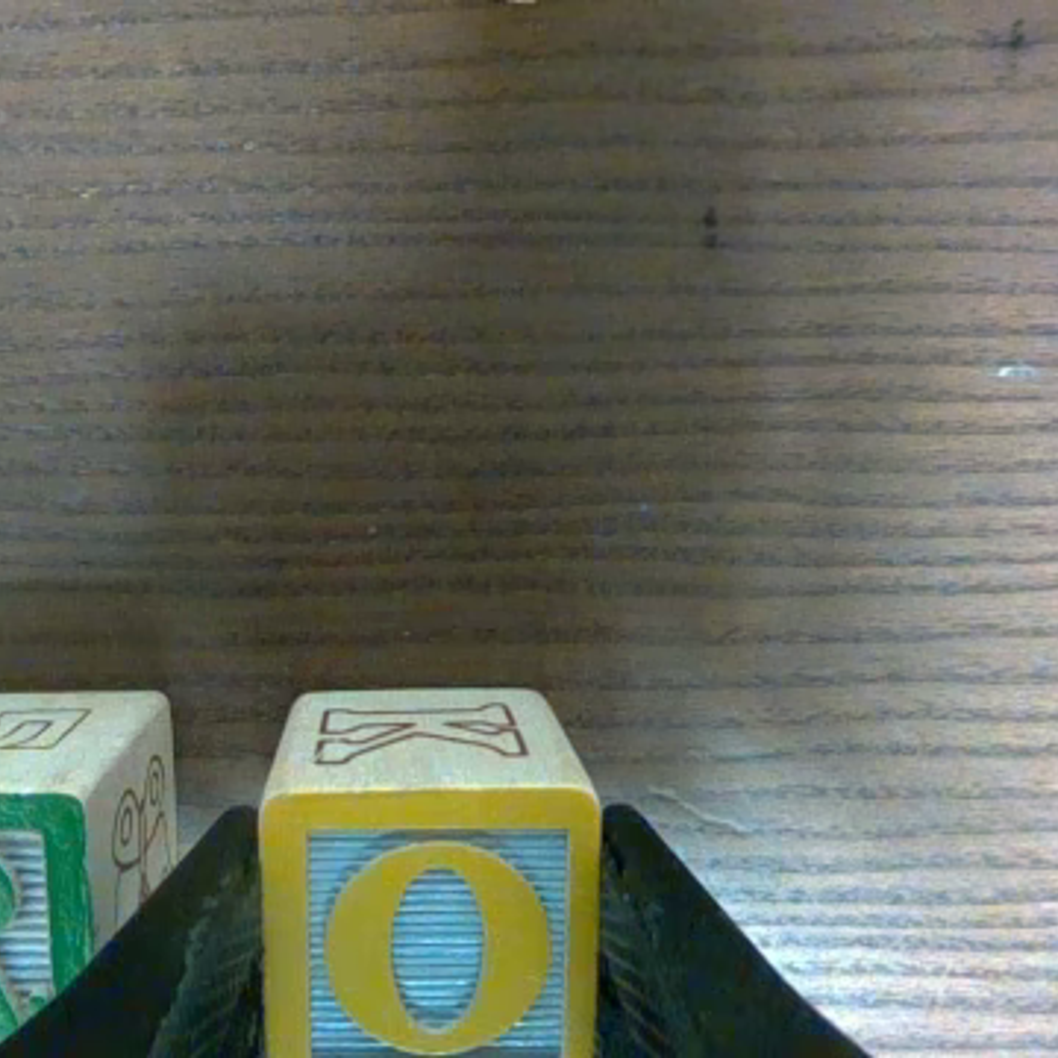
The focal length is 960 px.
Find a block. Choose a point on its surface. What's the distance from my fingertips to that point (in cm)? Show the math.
Where the fingertips would meet: at (403, 868), depth ~ 9.5 cm
Block: at (427, 797), depth ~ 8.0 cm
Forward = object depth - fingertip depth = 8.0 - 9.5 = -1.5 cm
Right of the fingertips ~ 0.2 cm
Down from the fingertips ~ -1.1 cm
Distance = sqrt(forward**2 + right**2 + down**2) = sqrt((-1.5)**2 + 0.2**2 + (-1.1)**2) = 1.9 cm
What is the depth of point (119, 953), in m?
0.068
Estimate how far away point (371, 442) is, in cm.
10.7
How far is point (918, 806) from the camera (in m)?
0.113
